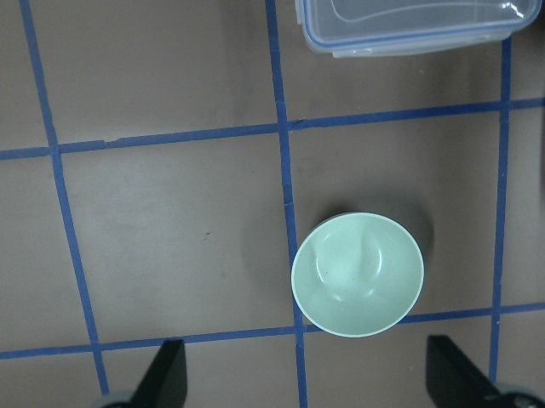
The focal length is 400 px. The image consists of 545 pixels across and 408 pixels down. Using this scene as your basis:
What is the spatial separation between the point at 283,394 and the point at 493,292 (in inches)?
11.14

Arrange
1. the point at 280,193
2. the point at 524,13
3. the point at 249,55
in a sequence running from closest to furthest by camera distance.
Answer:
the point at 524,13, the point at 249,55, the point at 280,193

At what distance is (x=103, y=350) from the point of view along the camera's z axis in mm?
479

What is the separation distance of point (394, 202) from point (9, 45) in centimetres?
43.7

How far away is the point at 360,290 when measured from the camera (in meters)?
0.46

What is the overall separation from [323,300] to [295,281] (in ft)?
0.17

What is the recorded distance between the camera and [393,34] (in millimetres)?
334

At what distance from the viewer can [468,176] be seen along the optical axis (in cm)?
43.8

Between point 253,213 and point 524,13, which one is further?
point 253,213

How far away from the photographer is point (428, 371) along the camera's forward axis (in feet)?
0.47

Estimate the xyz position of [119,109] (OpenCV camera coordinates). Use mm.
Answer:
(-162, -100, 416)

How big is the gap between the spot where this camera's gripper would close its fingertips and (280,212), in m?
0.29

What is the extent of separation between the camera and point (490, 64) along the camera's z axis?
0.41 m

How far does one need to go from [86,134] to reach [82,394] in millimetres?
322

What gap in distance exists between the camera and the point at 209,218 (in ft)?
1.46

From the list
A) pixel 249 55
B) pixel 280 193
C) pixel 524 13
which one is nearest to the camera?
pixel 524 13

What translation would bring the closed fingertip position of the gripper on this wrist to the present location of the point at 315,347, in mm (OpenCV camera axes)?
(38, 117, 322)

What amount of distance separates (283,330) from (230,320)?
65 mm

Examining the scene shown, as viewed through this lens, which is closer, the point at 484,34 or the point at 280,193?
the point at 484,34

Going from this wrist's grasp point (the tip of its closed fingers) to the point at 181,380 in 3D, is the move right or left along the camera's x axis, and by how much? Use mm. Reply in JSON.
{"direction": "left", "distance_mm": 44}

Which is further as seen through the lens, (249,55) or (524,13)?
(249,55)

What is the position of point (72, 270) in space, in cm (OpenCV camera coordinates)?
(-23.2, 7.7, 45.6)

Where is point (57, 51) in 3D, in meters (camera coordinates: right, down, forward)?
(-0.221, -0.156, 0.403)

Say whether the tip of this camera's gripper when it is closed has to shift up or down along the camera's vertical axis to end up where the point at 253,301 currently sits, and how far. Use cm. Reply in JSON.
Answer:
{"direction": "down", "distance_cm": 5.7}

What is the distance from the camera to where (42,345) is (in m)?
0.48

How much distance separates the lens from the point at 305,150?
0.43 meters

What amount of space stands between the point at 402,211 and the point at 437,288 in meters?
0.11
